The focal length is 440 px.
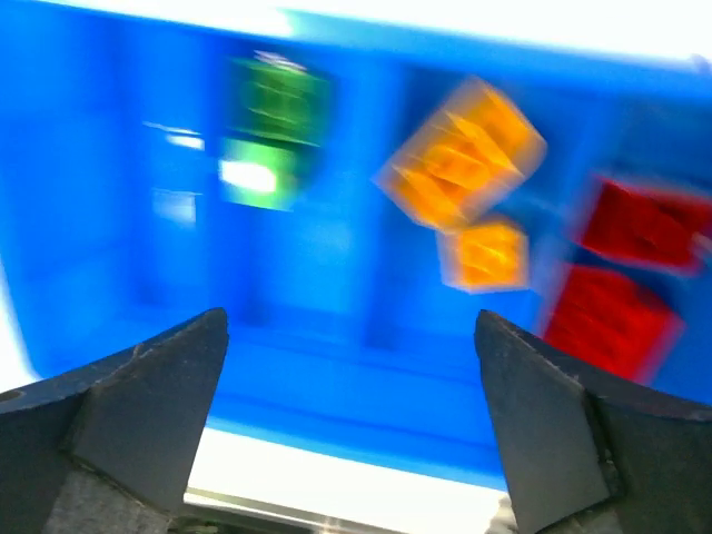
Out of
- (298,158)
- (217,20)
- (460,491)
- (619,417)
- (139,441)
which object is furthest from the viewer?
(460,491)

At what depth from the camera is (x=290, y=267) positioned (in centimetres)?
27.2

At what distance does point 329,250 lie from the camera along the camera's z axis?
0.861ft

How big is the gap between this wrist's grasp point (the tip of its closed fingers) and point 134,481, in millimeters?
77

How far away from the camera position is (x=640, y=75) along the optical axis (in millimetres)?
130

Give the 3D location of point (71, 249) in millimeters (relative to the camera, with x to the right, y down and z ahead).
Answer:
(-162, -8, 239)

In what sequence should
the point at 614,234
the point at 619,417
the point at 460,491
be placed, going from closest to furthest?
the point at 619,417
the point at 614,234
the point at 460,491

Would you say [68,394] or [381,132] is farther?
[381,132]

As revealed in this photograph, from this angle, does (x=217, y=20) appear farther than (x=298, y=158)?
No

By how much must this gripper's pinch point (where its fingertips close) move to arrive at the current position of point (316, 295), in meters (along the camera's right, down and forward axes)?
(-0.025, 0.001, 0.129)

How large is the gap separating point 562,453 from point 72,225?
0.256 metres

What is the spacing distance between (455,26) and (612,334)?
177mm

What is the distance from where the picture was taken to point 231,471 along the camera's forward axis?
378 millimetres

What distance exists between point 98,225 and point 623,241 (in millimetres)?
280

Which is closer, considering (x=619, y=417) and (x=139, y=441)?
(x=619, y=417)

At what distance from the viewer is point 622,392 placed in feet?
0.256

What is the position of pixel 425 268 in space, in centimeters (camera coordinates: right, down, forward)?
(3.6, 0.2, 25.9)

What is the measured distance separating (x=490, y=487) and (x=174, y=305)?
22.5 cm

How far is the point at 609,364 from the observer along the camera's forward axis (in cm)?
23.8

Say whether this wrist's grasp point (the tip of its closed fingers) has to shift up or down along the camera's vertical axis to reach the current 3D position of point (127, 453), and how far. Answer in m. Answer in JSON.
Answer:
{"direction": "down", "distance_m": 0.020}

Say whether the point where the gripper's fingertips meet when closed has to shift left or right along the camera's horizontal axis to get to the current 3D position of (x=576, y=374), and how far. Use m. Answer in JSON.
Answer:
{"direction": "right", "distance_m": 0.049}

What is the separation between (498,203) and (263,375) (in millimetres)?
164

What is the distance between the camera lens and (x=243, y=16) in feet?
0.453

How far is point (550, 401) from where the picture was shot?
0.089m

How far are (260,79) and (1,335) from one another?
307 mm

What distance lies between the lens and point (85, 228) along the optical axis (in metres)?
0.246

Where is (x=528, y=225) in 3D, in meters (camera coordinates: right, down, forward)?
(0.087, -0.021, 0.232)
